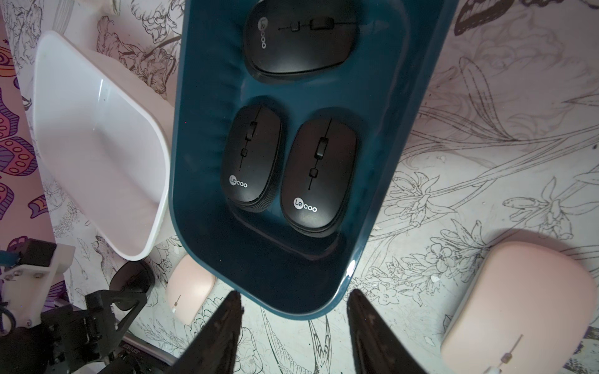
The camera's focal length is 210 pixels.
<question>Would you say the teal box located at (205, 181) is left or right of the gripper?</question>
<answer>Left</answer>
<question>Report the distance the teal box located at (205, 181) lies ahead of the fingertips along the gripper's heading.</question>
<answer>12.6 centimeters</answer>
